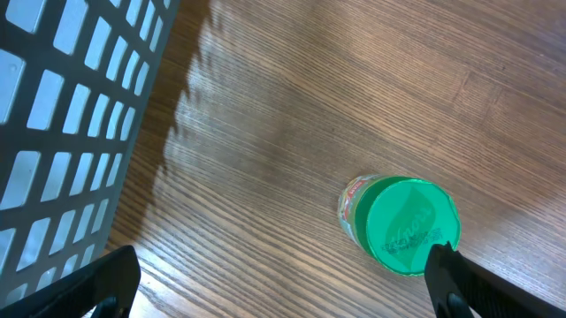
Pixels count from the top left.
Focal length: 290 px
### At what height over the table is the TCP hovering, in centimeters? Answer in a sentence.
The drop is 17.8 cm.

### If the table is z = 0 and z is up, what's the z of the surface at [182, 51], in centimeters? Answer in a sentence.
Its height is 0.0 cm.

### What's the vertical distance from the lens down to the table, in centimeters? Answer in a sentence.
The camera is at 27.4 cm.

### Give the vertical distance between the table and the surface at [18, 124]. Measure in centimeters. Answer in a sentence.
It's 15.4 cm up.

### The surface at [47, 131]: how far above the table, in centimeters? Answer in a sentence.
Its height is 13.7 cm.

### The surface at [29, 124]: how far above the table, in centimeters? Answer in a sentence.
It's 14.8 cm up.

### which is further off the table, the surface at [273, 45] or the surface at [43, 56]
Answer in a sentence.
It's the surface at [43, 56].

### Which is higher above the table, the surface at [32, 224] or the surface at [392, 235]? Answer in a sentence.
The surface at [32, 224] is higher.

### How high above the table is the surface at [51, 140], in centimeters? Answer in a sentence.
It's 13.2 cm up.

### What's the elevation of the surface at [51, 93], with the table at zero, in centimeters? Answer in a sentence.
Its height is 14.1 cm.

